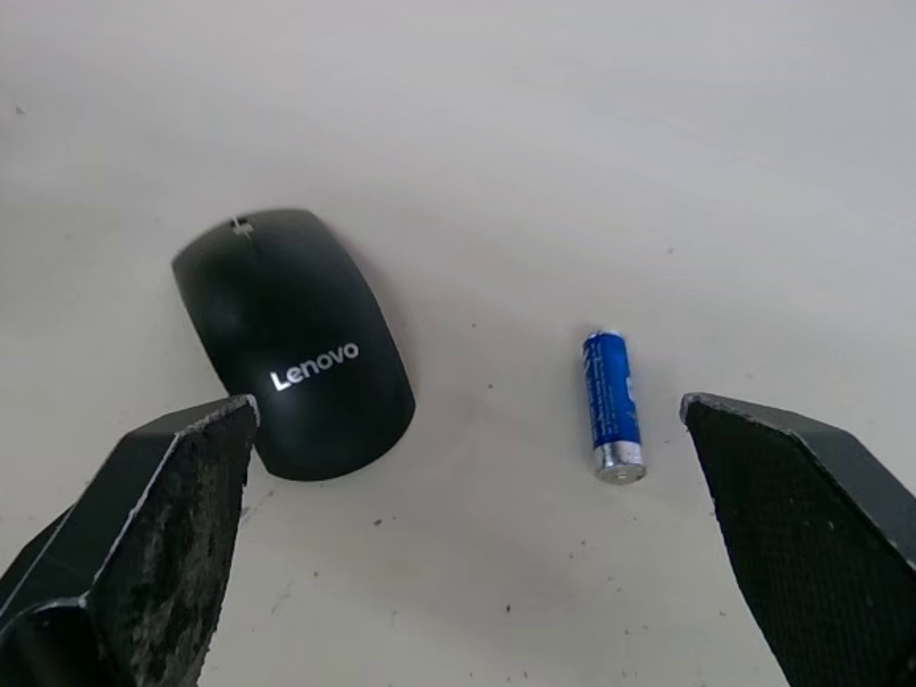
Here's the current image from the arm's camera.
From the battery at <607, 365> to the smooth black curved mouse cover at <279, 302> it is 10 centimetres.
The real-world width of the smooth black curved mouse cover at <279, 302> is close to 5 centimetres.
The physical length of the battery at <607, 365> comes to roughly 5 centimetres.
